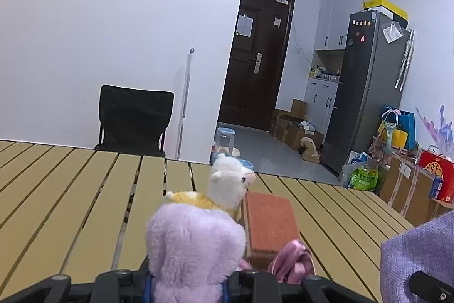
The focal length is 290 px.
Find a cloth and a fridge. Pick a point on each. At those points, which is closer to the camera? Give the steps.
Cloth: at (194, 247), depth ≈ 10.8 cm
Fridge: at (372, 60), depth ≈ 211.7 cm
Depths: 10.8 < 211.7
Answer: cloth
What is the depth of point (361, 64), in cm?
226.7
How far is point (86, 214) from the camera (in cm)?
42.0
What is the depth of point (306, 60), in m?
3.743
